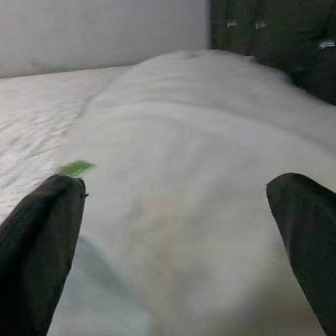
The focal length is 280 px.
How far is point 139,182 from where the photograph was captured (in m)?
0.172

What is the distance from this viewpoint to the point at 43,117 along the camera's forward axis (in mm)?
743

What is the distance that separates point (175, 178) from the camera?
6.63 inches

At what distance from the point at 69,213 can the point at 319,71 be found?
0.460m

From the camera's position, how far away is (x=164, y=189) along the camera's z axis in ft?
0.538

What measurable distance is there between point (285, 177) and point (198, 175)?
71 mm

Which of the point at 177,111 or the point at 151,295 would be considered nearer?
the point at 151,295

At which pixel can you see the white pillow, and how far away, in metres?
[215, 203], 0.153 metres

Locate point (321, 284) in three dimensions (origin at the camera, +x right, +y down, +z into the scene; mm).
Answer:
(40, 30, 76)

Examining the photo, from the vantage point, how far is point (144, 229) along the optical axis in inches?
5.88

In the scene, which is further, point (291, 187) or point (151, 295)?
point (151, 295)

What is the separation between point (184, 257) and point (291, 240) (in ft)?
0.199

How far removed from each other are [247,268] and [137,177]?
82mm

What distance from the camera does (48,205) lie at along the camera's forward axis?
72mm

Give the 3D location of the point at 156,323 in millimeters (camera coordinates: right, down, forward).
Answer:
(-5, 73, 134)

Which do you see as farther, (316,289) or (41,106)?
(41,106)

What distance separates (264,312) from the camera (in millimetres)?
121

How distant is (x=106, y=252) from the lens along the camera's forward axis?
0.147 m
